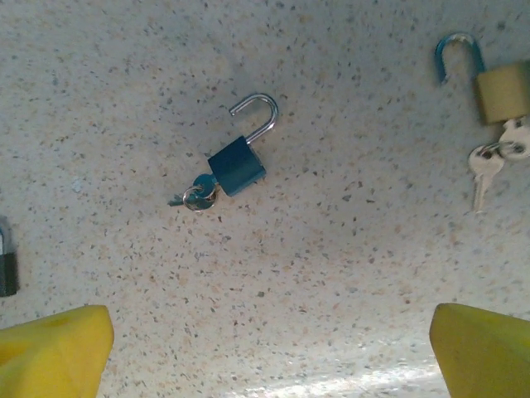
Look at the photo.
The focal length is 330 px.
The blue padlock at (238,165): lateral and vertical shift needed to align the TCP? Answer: 1.7 centimetres to the left, 1.3 centimetres up
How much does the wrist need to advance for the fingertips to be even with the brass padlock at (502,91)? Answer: 8.8 centimetres
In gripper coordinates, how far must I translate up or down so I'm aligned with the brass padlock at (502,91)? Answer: 5.2 centimetres up
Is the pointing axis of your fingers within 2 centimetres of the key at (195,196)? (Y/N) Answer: N
